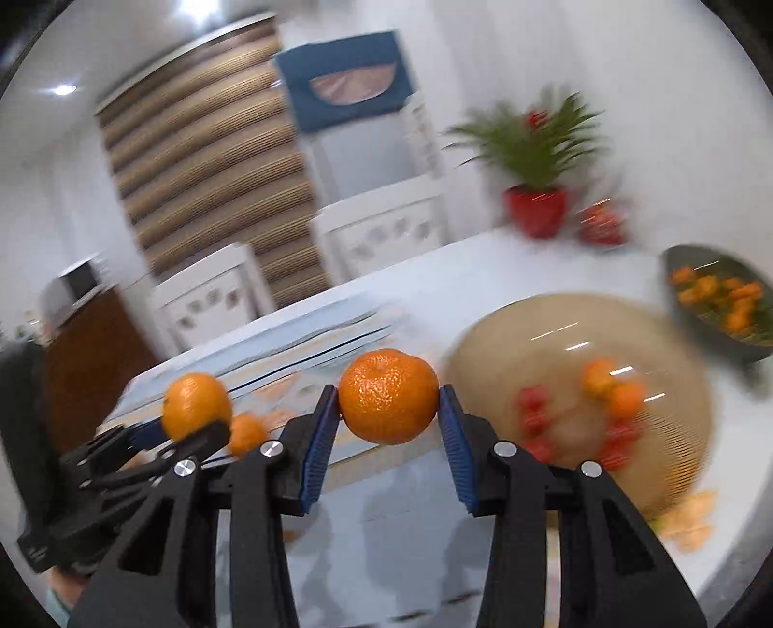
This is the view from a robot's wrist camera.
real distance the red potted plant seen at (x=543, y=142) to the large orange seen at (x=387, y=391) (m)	0.619
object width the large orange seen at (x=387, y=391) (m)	0.041
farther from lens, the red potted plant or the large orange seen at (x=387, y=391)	red potted plant
